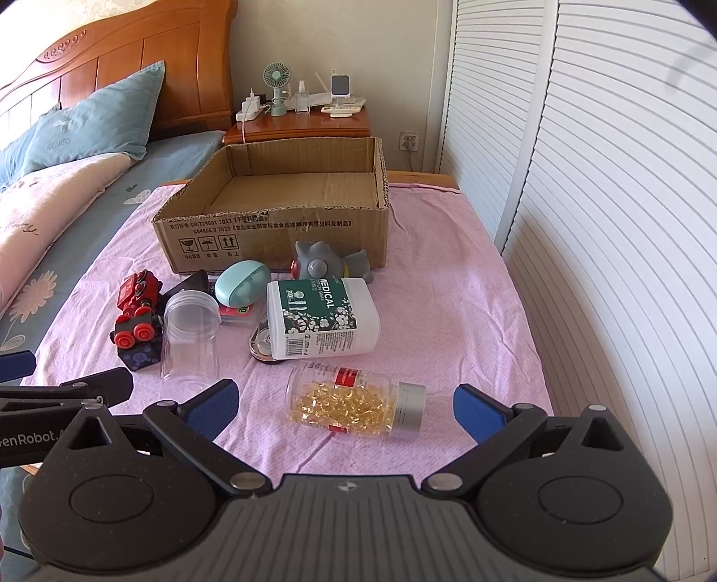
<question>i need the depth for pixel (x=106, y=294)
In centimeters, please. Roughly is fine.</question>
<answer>34</answer>
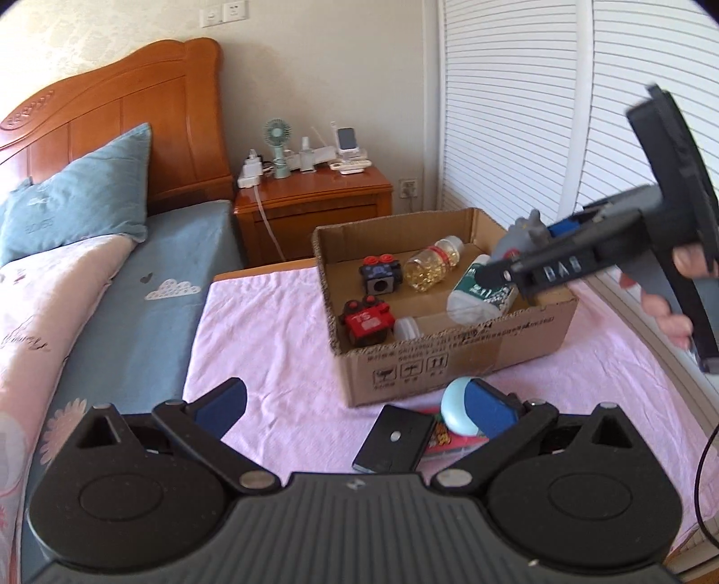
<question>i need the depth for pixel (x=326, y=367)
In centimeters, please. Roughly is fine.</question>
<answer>35</answer>
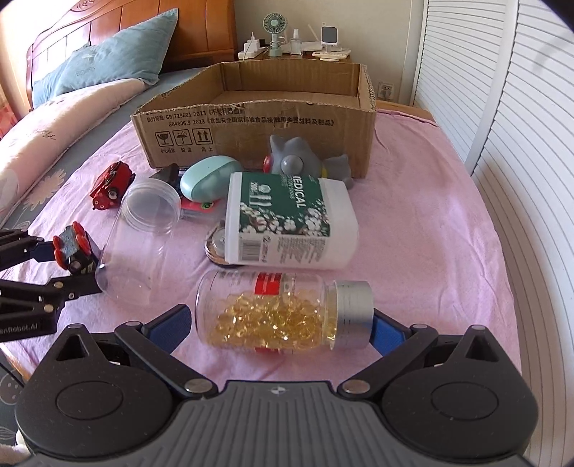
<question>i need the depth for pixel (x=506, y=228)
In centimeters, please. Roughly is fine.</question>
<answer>38</answer>
